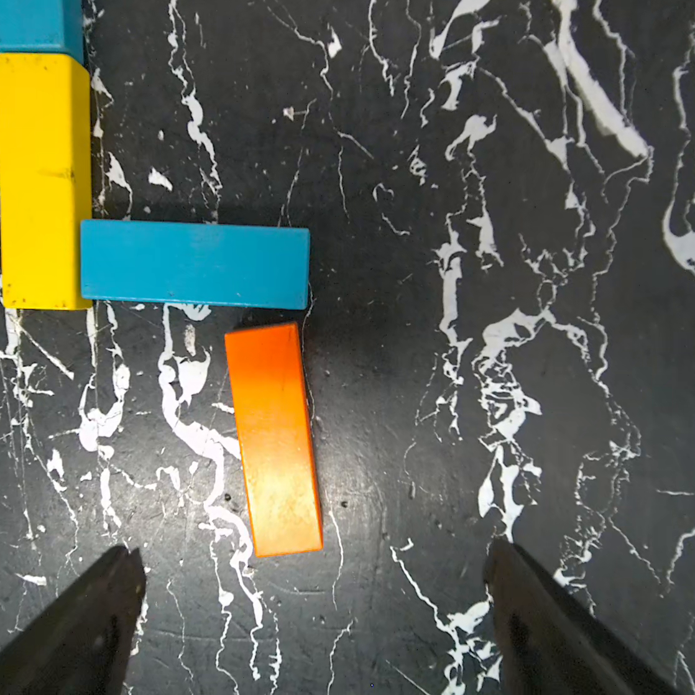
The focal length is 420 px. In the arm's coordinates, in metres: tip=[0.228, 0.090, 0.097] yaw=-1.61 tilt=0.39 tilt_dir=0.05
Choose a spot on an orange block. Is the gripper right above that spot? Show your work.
Orange block: pixel (273, 440)
Spot straight below the gripper: (326, 434)
Error right in the picture ≈ -0.021 m
Error up in the picture ≈ 0.002 m
Picture right, in the arm's axes = (cos(yaw), sin(yaw)) = (cos(-1.61), sin(-1.61)) = (-0.039, -0.999)
Picture up, in the arm's axes = (-sin(yaw), cos(yaw)) = (0.999, -0.039)
Move = error right × picture right + error up × picture up = -0.021 × (-0.039, -0.999) + 0.002 × (0.999, -0.039) = (0.003, 0.021) m
Target = tip + move = (0.228, 0.090) + (0.003, 0.021) = (0.231, 0.111) m
Length of the move = √(0.003² + 0.021²) = 0.021 m
Lined up (within 0.02 m)? 0.021 ≥ 0.02, so no
